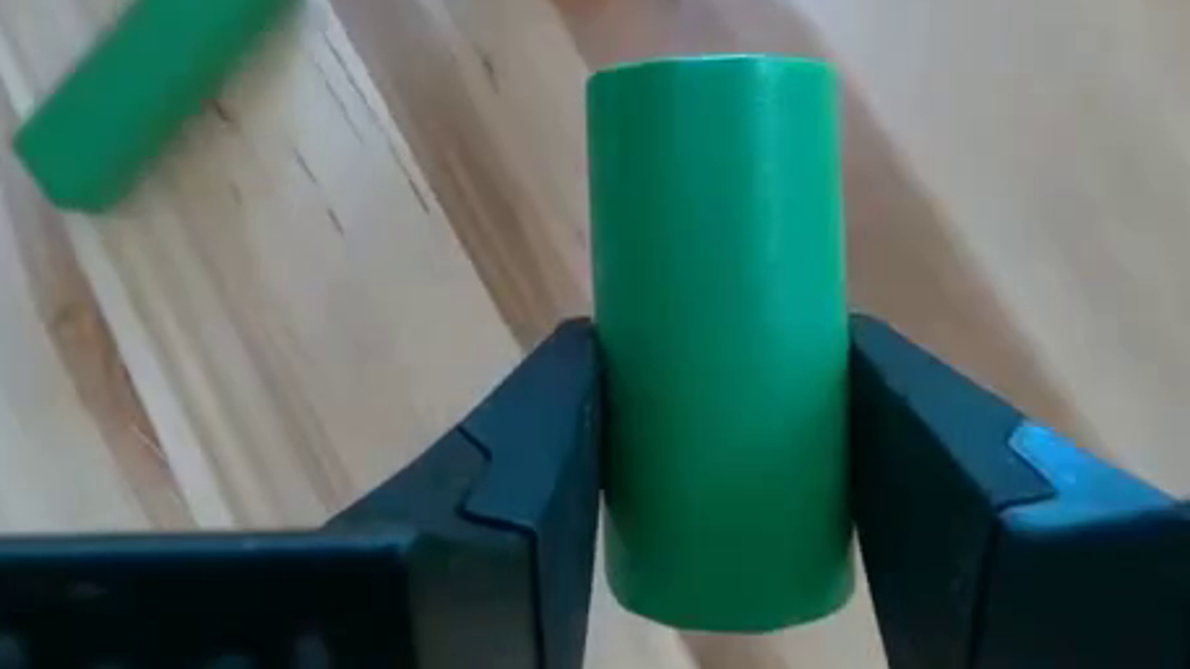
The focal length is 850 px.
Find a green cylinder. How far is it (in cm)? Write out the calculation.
Position in the image: (712, 128)
Edges: (709, 59), (735, 631)
Span in the image = √((735 − 709)² + (631 − 59)²) = 573 px
True span ≈ 6.1 cm
Distance = focal length × true span ÷ span in the image = 850 × 6.1 ÷ 573 = 9.0 cm
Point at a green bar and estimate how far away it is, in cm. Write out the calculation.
Position in the image: (144, 79)
Edges: (109, 31), (196, 109)
Span in the image = √((196 − 109)² + (109 − 31)²) = 117 px
True span ≈ 2.6 cm
Distance = focal length × true span ÷ span in the image = 850 × 2.6 ÷ 117 = 18.9 cm
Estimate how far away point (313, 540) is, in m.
0.04
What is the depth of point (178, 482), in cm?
19.5
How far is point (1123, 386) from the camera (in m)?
0.16
